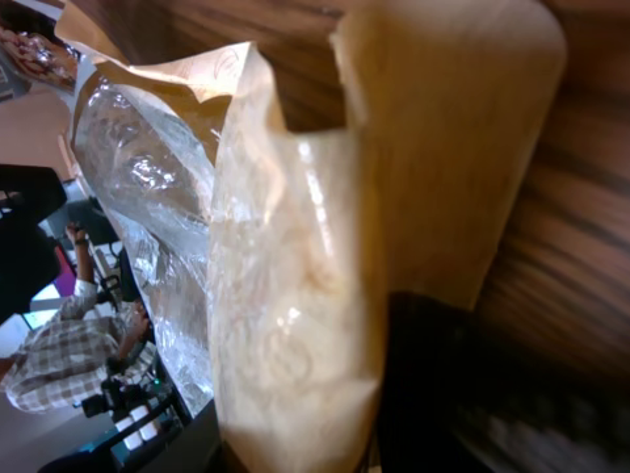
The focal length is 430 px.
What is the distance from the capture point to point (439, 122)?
0.167ft

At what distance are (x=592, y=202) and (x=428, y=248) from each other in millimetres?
21

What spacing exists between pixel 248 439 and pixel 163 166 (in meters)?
0.079

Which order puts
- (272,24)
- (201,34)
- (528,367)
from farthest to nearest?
(201,34), (272,24), (528,367)

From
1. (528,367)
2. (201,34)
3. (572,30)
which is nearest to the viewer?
(572,30)

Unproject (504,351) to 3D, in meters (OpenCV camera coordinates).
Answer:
(0.028, 0.017, 0.063)

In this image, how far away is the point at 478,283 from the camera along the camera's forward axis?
0.061 meters

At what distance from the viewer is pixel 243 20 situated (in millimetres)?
90

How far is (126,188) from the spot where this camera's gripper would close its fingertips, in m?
0.080

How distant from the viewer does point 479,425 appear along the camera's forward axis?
0.074 metres

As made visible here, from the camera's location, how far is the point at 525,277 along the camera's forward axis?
0.180ft

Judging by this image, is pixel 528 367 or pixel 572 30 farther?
pixel 528 367

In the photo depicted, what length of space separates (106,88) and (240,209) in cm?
7.2

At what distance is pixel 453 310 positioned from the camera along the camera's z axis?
6.6 cm

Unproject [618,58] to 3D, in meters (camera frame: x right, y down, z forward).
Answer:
(0.028, -0.016, 0.038)

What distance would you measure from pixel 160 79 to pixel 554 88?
0.274ft

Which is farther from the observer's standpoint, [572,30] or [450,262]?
[450,262]

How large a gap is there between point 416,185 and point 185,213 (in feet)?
0.263

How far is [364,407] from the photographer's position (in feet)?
0.183

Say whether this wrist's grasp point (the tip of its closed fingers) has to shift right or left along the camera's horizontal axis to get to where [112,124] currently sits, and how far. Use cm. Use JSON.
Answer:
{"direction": "left", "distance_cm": 5.8}

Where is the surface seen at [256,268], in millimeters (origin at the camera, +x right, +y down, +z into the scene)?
(-9, 5, 63)

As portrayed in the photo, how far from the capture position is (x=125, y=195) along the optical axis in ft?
0.410

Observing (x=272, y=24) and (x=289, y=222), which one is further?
(x=272, y=24)

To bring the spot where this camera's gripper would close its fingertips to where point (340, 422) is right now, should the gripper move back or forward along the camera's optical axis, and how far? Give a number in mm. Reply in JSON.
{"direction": "back", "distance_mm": 39}

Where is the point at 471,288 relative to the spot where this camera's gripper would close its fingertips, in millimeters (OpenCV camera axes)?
(21, -27, -32)

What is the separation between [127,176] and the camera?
0.399ft
